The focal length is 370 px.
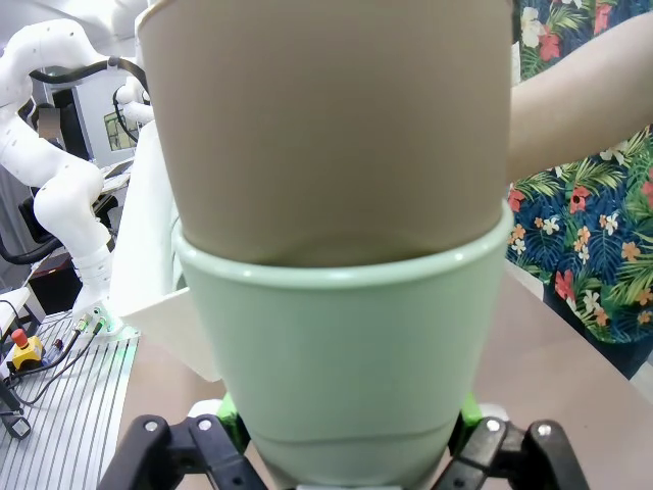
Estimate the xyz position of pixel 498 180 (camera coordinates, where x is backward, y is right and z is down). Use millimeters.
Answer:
(-63, 33, -15)

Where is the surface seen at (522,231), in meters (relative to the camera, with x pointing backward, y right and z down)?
(-0.593, 0.353, -0.047)

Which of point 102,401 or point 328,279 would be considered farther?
point 102,401

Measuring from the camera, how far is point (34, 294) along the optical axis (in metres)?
1.895

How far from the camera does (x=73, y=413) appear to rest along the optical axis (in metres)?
0.568

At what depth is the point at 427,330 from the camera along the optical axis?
0.209 feet

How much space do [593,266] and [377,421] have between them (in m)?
0.527

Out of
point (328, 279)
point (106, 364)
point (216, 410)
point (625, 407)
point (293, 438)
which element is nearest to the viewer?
point (328, 279)

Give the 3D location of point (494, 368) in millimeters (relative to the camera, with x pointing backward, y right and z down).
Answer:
(-391, 200, 132)

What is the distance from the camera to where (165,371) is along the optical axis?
18.51 inches

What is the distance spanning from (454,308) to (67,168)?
0.870 meters

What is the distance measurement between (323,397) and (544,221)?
1.957ft

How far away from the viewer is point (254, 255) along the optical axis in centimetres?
6.1

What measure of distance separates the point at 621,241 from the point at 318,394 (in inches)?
20.12

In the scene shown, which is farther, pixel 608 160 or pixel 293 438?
pixel 608 160

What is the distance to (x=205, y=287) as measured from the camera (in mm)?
68

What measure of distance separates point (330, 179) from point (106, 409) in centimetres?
74.5

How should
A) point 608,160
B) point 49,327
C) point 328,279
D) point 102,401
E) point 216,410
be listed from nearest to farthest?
point 328,279 < point 216,410 < point 608,160 < point 102,401 < point 49,327

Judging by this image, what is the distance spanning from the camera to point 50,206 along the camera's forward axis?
1.992 ft

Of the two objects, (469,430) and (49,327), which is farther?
(49,327)

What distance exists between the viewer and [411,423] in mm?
77

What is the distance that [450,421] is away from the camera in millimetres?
87

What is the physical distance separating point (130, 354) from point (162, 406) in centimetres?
38.7
